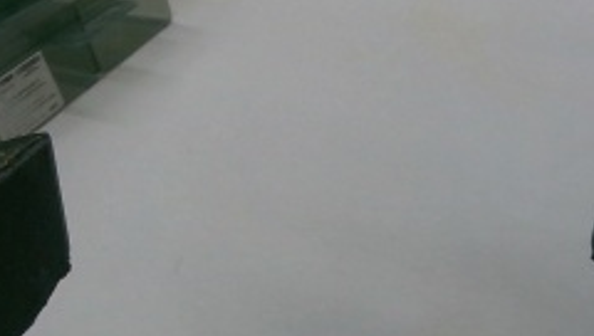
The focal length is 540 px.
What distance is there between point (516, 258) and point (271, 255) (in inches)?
2.91

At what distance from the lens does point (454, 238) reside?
16.8 centimetres

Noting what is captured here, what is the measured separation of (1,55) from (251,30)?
0.125 m

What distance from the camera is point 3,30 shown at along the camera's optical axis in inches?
8.55

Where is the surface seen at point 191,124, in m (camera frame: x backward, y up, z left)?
(-0.233, 0.019, 0.046)

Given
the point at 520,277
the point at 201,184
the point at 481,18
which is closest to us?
the point at 520,277

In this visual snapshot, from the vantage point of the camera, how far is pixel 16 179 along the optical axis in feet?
0.246

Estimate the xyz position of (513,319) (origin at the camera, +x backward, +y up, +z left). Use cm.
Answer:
(-14.4, -4.0, -5.8)

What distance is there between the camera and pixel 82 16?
0.249 meters

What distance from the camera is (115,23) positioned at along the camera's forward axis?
0.269 m

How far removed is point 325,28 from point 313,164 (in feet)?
0.352

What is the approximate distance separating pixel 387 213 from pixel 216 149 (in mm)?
77

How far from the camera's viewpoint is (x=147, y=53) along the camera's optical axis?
0.288 m

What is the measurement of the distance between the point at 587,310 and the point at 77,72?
0.756 feet

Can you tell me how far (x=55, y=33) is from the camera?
23.8cm

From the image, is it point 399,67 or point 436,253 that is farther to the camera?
point 399,67

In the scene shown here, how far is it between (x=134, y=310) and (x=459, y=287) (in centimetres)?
9.6

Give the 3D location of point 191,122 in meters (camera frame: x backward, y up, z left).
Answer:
(-0.235, 0.020, 0.046)

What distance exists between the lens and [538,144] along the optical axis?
0.194 meters

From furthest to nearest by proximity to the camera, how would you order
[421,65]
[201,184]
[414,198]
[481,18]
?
[481,18] → [421,65] → [201,184] → [414,198]

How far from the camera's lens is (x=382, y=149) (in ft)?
0.669

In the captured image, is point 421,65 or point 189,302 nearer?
point 189,302
